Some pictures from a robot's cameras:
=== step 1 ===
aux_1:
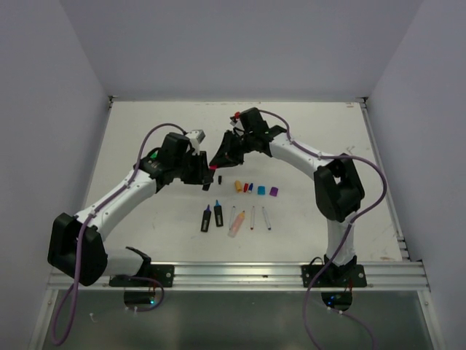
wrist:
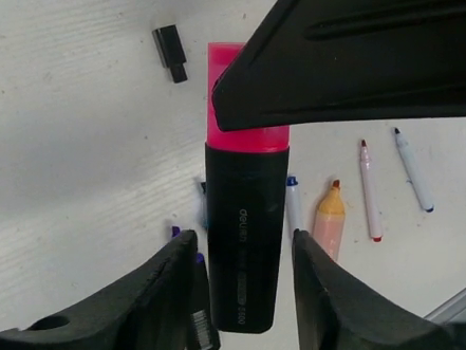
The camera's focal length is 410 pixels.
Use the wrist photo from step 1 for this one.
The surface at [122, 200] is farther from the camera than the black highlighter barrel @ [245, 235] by 12.8 cm.
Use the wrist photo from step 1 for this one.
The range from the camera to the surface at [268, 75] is 10.7 cm.
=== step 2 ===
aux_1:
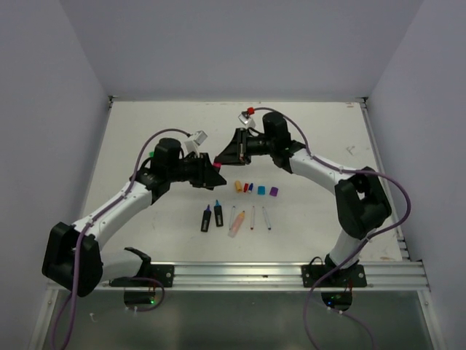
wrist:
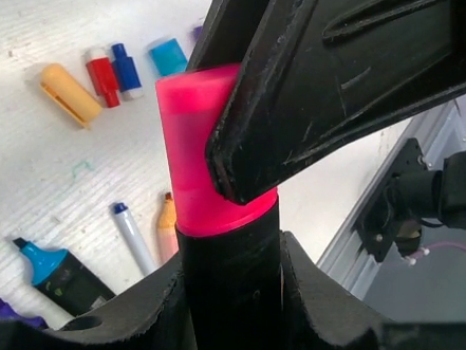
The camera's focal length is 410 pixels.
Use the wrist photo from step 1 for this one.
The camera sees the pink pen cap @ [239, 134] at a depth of 12.5 cm.
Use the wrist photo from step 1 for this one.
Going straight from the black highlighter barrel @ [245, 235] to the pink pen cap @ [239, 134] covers 3.3 cm.
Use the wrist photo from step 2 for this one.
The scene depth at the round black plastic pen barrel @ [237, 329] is 10.2 cm.
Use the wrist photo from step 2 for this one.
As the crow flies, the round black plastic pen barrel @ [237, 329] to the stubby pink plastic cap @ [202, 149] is 4.7 cm.
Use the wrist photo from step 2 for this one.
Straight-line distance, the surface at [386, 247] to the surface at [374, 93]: 46.1 cm.
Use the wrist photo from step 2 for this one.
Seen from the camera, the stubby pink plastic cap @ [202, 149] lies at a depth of 8.6 cm.
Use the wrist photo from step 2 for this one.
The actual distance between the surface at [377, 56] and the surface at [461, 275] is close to 73.9 cm.
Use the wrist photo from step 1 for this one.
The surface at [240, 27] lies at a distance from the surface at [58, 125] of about 12.7 cm.
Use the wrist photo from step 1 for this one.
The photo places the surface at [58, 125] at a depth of 24.2 cm.
